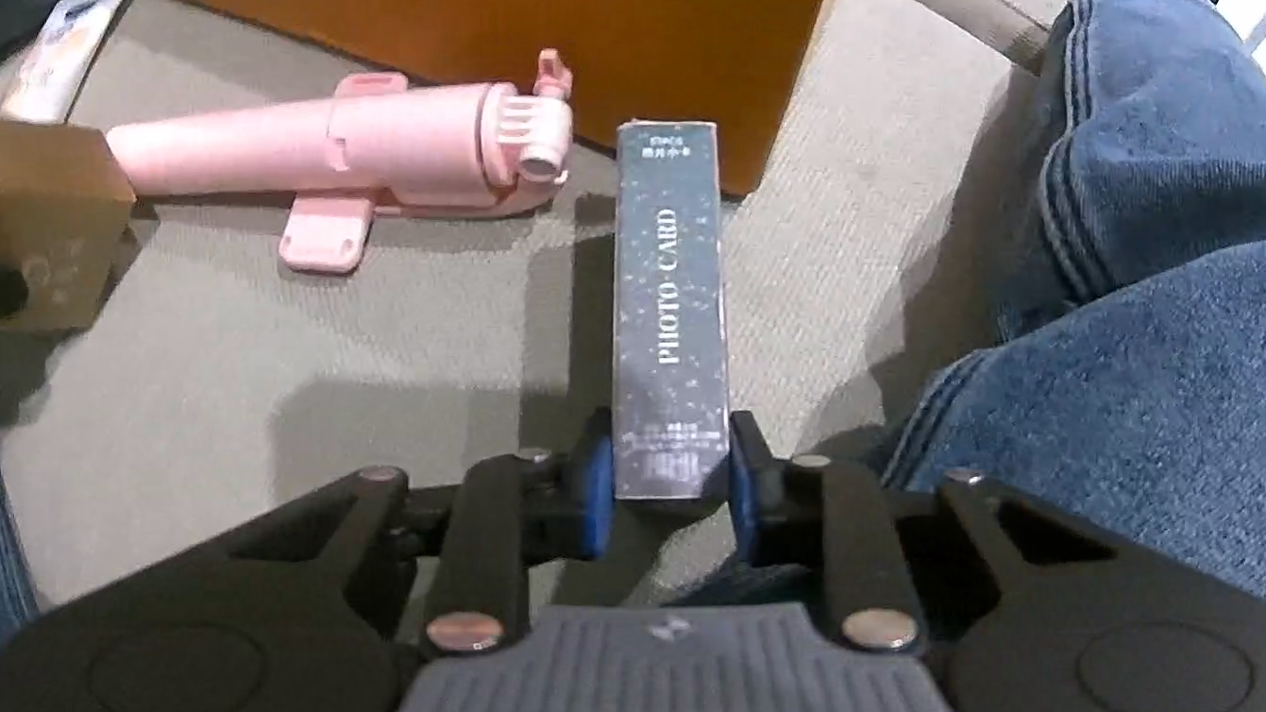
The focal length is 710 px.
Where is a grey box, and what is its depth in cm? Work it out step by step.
Pixel: (667, 255)
Edges: (616, 311), (722, 311)
Apparent span = 722 - 616 = 106 px
Actual span ≈ 2.1 cm
Distance = focal length · actual span / apparent span = 710 · 2.1 / 106 = 14.1 cm
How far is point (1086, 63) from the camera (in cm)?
21.3
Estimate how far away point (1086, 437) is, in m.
0.116
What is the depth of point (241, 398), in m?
0.180
